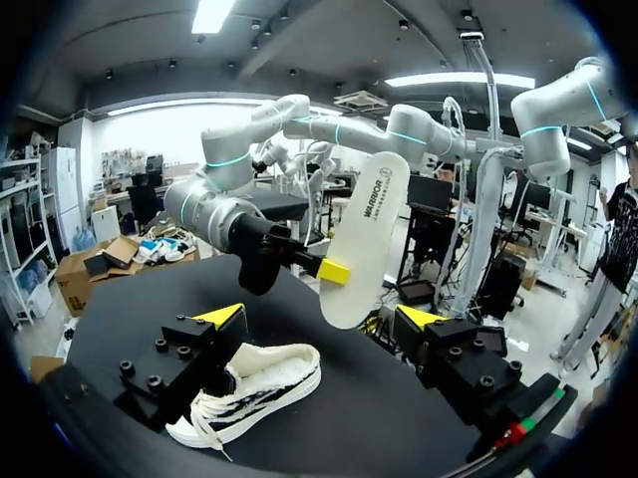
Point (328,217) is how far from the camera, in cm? The depth is 262.5 cm.
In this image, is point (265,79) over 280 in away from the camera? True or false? false
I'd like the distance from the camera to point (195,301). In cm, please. I'd estimate 43.4 cm.
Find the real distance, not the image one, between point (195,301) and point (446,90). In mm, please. Close to 5390 mm.
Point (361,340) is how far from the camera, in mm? Around 362 mm.
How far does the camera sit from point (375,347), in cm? 34.3 cm.
